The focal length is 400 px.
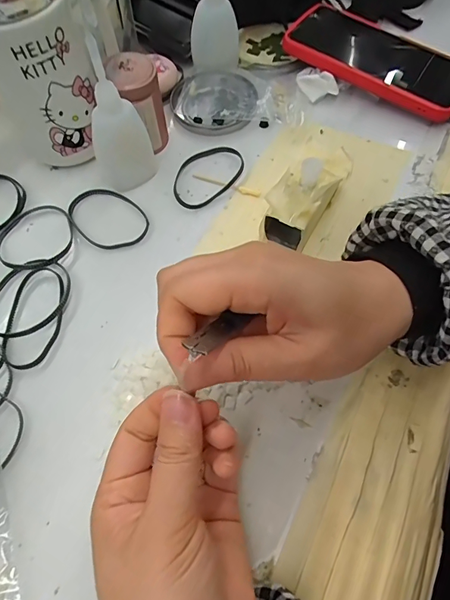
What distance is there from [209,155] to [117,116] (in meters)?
0.088

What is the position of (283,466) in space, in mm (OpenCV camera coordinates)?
(34, 96, 230)

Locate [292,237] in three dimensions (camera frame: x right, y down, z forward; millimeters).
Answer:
(49, -46, 293)

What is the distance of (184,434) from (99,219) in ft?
0.669

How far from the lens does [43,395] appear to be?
0.828 ft

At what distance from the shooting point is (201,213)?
315 millimetres

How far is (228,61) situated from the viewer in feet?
1.256

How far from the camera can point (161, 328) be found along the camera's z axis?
0.179 meters

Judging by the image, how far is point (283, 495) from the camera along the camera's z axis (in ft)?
0.732

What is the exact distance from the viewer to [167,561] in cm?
15.0

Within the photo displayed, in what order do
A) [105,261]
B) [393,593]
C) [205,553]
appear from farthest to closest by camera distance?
[105,261] > [393,593] > [205,553]

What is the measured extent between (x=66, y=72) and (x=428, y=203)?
26.5 cm

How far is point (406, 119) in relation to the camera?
14.15 inches

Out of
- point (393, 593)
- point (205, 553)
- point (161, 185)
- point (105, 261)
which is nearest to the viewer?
point (205, 553)

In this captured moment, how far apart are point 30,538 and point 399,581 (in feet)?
0.627

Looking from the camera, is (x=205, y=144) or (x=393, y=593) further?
(x=205, y=144)

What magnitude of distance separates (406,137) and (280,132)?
11.1 cm

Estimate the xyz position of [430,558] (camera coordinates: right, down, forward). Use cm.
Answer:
(10.8, 13.6, 21.0)

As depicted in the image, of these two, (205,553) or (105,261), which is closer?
(205,553)

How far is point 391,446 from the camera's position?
0.230 meters

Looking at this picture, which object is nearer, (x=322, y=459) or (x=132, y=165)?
(x=322, y=459)

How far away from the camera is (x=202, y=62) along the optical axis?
385mm

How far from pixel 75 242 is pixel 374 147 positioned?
10.16 inches
